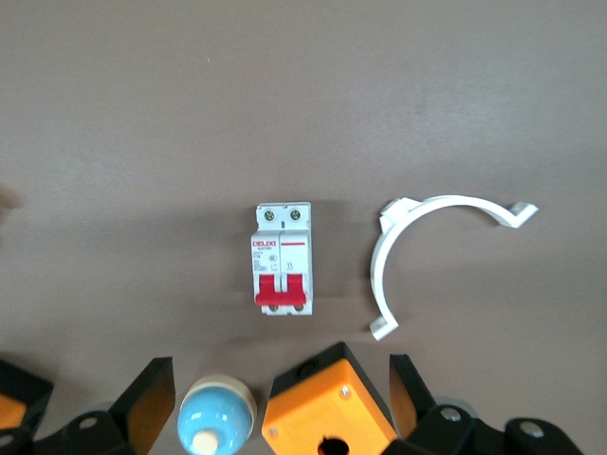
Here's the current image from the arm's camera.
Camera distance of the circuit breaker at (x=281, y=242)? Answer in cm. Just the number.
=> 23.0
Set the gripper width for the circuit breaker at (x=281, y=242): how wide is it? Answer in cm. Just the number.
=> 3.7
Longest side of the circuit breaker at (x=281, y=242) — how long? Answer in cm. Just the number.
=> 7.8
